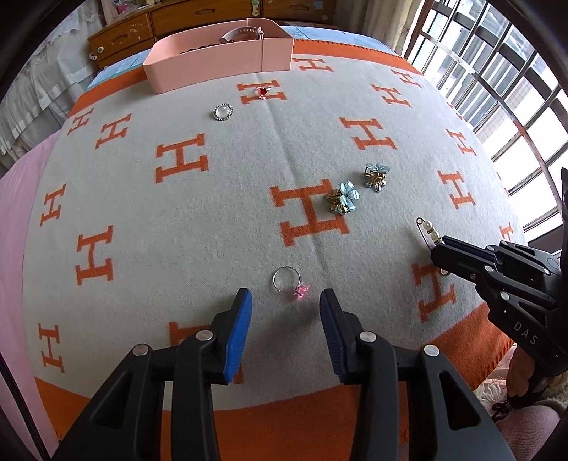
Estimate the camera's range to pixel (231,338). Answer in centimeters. About 8.0 cm
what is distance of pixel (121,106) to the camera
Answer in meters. About 0.182 m
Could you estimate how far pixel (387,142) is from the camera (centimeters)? About 18.1 cm
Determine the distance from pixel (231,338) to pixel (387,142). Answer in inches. About 8.2 in
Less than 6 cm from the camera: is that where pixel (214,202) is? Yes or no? No
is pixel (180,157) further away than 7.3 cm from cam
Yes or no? Yes
